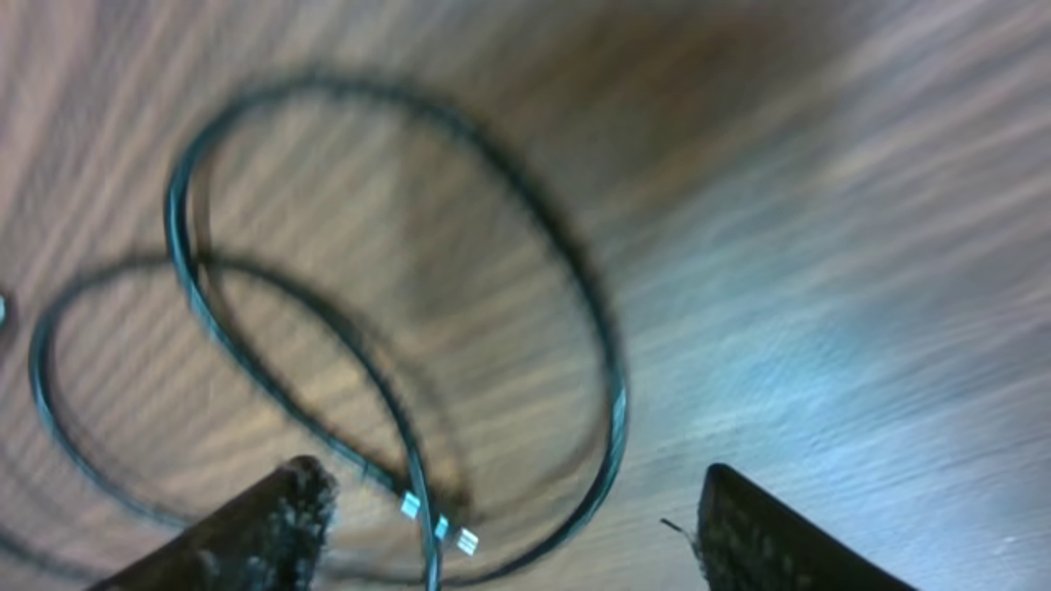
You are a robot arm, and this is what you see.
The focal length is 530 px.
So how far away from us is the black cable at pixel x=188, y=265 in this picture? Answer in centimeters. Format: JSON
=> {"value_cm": 15.1}
